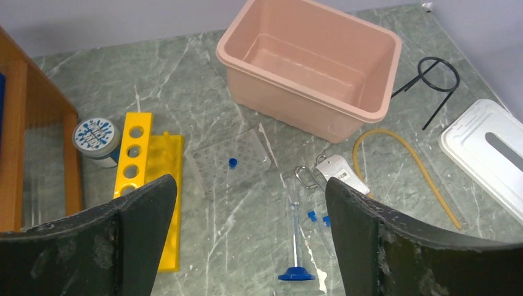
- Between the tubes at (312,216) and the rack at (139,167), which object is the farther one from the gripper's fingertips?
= tubes
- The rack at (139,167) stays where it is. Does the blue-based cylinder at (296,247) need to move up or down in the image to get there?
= up
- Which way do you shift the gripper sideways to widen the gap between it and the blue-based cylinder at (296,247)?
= left
